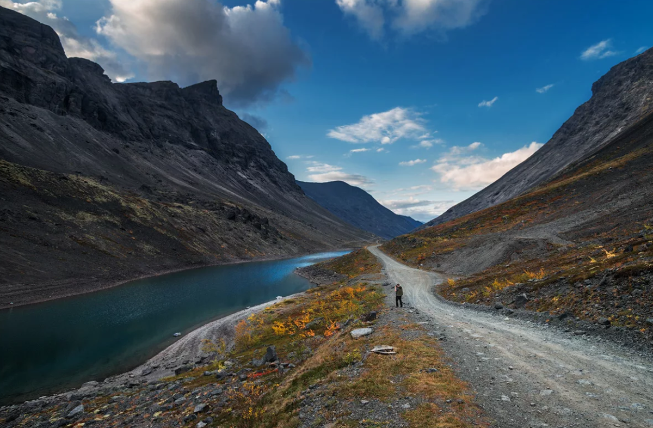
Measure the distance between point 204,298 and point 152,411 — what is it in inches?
1722

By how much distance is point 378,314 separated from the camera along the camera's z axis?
24016 mm

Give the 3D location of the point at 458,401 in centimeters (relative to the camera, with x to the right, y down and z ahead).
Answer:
(416, 589, 916)

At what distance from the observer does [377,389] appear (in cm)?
1063

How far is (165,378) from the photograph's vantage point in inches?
926

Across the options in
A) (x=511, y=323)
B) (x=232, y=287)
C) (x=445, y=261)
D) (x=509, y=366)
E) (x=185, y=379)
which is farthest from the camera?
(x=232, y=287)

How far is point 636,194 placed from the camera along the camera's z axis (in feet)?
160

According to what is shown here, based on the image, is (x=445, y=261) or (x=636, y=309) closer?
(x=636, y=309)

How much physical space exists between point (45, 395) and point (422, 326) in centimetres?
2998

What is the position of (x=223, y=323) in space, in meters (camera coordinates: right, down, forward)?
(-14.27, 15.17, 40.47)

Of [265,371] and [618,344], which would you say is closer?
[618,344]

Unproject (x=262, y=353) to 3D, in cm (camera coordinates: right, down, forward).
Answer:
(-541, 1181, 2462)

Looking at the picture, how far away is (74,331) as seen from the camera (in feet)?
125

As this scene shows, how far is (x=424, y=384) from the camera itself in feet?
34.8

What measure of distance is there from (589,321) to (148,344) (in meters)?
40.9

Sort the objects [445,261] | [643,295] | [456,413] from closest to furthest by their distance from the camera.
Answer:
[456,413]
[643,295]
[445,261]

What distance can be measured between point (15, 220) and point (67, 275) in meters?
20.6

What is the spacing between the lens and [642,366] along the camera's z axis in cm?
1082

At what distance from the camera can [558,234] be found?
4694 cm

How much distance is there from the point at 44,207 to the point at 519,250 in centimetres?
10947

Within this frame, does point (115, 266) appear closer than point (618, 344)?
No

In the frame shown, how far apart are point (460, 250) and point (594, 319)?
4204cm

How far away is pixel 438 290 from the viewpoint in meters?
34.3
